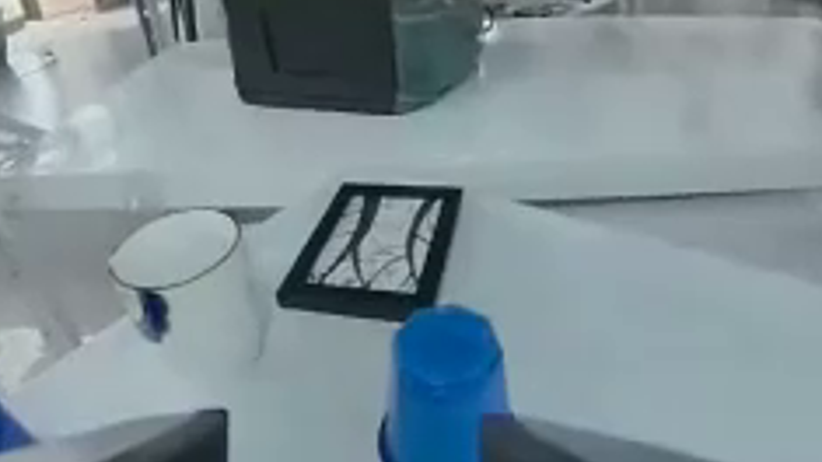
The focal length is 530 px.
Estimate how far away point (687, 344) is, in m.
0.280
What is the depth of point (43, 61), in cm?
331.1
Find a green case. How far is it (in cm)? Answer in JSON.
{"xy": [351, 12], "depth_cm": 59.0}
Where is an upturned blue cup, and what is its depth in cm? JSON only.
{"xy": [445, 404], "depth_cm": 21.0}
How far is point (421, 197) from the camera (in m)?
0.456
